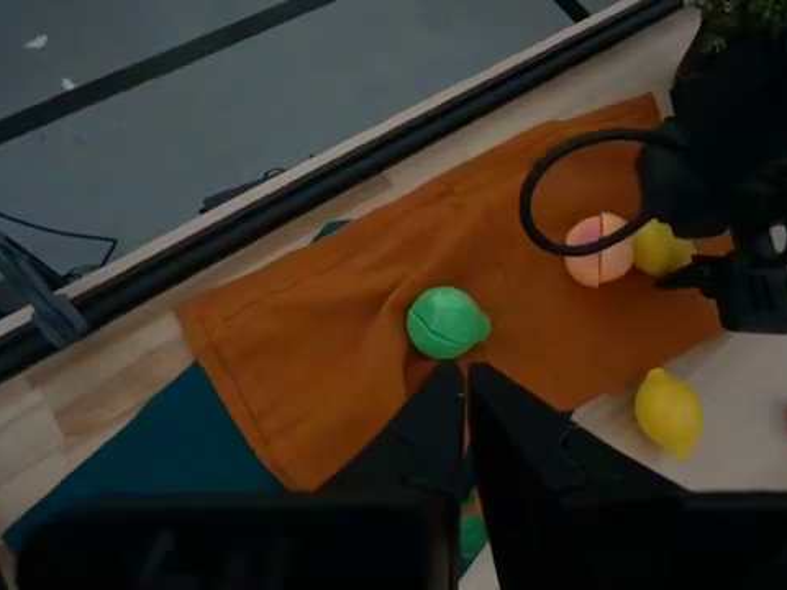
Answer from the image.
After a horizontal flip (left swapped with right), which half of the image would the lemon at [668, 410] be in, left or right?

Left

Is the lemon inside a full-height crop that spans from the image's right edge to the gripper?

Yes

